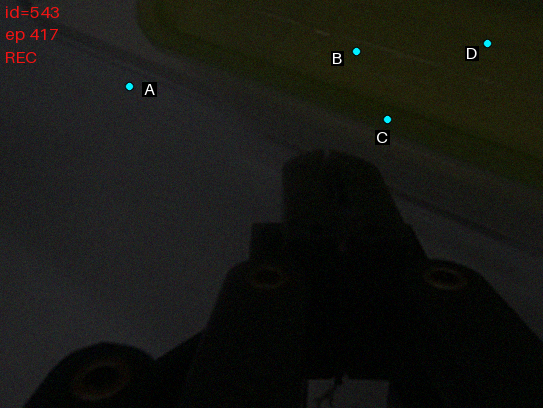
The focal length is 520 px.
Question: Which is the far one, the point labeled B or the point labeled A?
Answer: The point labeled A.

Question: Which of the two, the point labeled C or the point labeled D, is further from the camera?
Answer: The point labeled D is farther.

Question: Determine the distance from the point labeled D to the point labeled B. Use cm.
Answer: They're about 4.6 cm apart.

